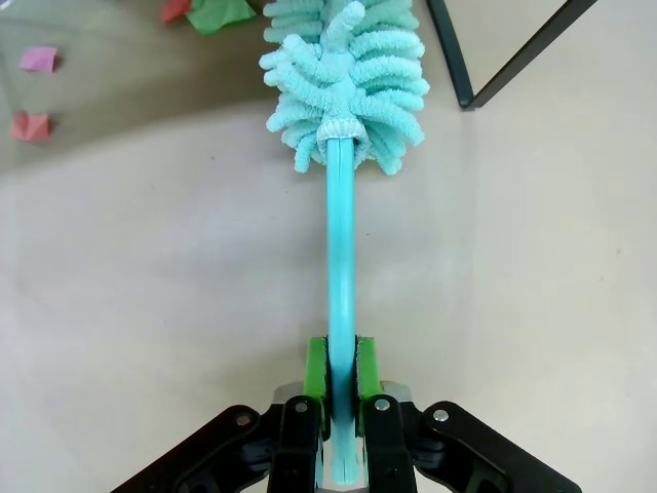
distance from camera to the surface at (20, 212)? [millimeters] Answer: Around 188 mm.
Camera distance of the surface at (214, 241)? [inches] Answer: About 7.7 in.
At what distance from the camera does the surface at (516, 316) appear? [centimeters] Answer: 20.5 cm.
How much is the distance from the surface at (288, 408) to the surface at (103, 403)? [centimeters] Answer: That's roughly 16.5 cm.
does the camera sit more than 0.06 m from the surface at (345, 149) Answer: Yes.
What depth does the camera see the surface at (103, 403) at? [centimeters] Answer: Its depth is about 18.9 cm.
